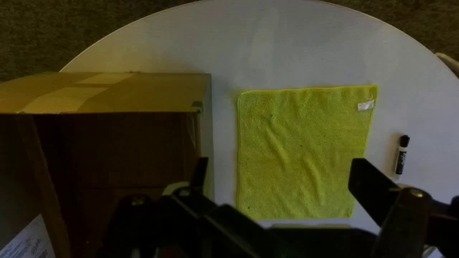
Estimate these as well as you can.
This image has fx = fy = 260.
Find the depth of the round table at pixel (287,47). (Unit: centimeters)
Maybe 54.8 centimeters.
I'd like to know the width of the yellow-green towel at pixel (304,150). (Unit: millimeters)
It measures about 310 millimeters.
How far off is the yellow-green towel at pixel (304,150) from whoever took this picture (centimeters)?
The yellow-green towel at pixel (304,150) sits about 64.0 centimeters away.
